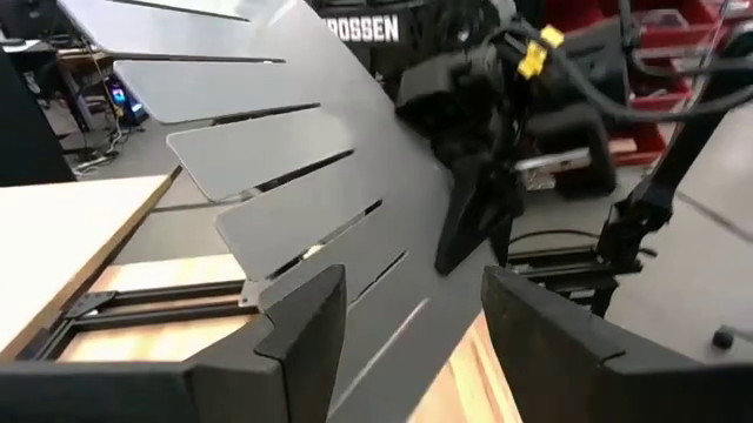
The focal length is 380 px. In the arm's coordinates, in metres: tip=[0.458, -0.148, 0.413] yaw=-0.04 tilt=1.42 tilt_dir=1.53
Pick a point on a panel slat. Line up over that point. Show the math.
Panel slat: at (239, 154)
Going straight down, the gripper lands: below the picture
Offset right in the picture ≈ -0.069 m
Offset up in the picture ≈ 0.065 m
Picture right, in the arm's axes = (cos(yaw), sin(yaw)) = (cos(-0.04), sin(-0.04)) = (0.999, -0.040)
Picture up, in the arm's axes = (-sin(yaw), cos(yaw)) = (0.040, 0.999)
Move = offset right × picture right + offset up × picture up = -0.069 × (0.999, -0.040) + 0.065 × (0.040, 0.999) = (-0.066, 0.068) m
New position = tip + move = (0.458, -0.148) + (-0.066, 0.068) = (0.392, -0.080) m
Distance to move = √((-0.066)² + 0.068²) = 0.095 m
Lined up already (within 0.02 m)? 0.095 ≥ 0.02, so no
